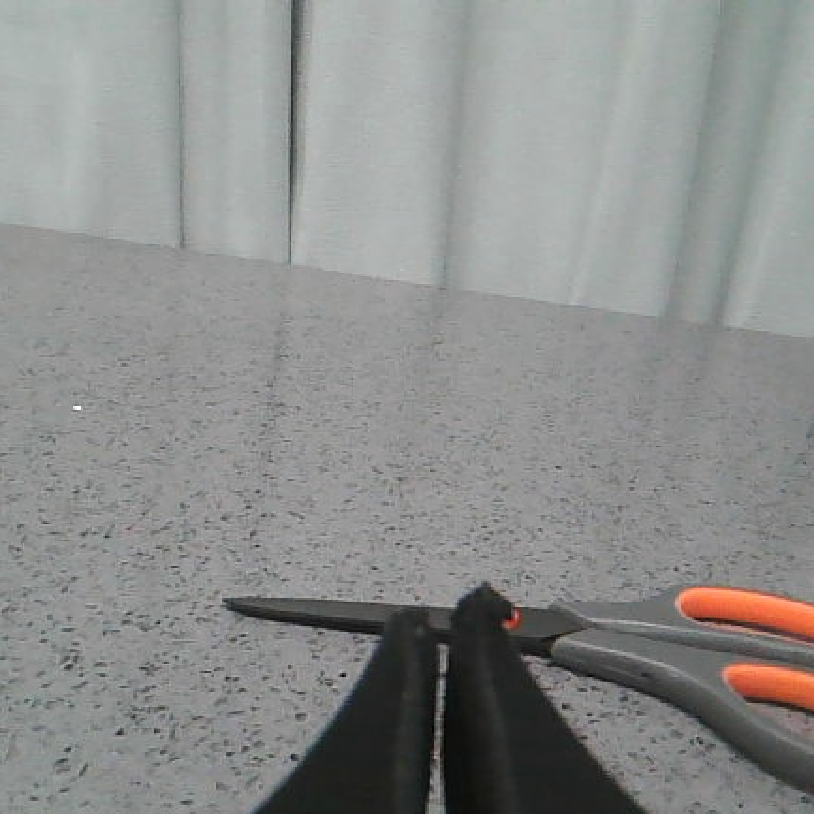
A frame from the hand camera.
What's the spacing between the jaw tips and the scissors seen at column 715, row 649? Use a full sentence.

The scissors seen at column 715, row 649 sit 7.3 inches from the gripper's fingertips.

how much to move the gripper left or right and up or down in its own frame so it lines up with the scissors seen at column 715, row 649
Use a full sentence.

The in-plane displacement from the gripper axis to the scissors seen at column 715, row 649 amounts to 3.2 inches to the right and 3.6 inches down.

